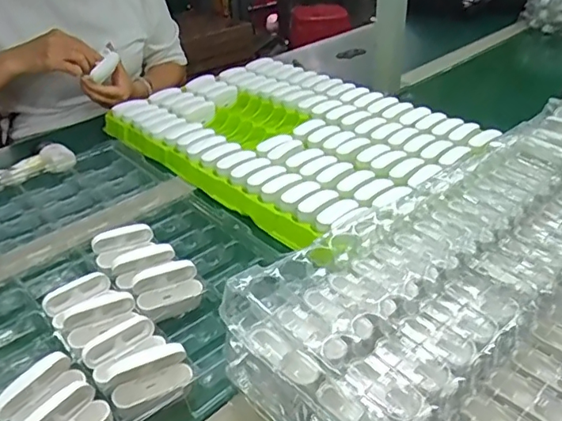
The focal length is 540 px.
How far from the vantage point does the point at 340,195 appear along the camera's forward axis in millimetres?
672

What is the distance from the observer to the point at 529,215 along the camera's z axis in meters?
0.544

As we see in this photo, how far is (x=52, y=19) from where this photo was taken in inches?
36.50

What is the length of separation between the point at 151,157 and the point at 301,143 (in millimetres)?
232

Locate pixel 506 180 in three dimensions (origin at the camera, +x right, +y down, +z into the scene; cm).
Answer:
(25.8, -3.5, 61.2)

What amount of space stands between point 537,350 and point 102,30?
0.905 meters

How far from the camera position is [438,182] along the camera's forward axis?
55.6 centimetres

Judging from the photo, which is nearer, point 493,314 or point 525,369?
point 525,369

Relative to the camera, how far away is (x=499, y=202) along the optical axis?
22.39 inches

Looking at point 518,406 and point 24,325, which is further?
point 24,325

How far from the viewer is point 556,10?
1.345 meters

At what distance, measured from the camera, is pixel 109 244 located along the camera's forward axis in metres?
0.588

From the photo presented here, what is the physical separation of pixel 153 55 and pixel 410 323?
2.924 ft

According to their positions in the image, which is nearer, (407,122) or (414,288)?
(414,288)

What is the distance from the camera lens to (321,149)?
0.786 m

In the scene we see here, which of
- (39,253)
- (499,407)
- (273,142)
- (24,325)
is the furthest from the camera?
(273,142)

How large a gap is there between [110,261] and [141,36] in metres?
0.633

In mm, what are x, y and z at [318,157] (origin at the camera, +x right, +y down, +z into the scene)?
(53, -74, 756)

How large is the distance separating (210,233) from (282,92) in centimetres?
39.4

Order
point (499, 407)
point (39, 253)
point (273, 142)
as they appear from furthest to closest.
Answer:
point (273, 142) → point (39, 253) → point (499, 407)

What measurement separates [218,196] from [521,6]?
107.1 cm

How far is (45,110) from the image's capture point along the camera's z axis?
1.006 m

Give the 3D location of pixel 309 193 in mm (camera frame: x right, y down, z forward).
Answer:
(36, -22, 685)
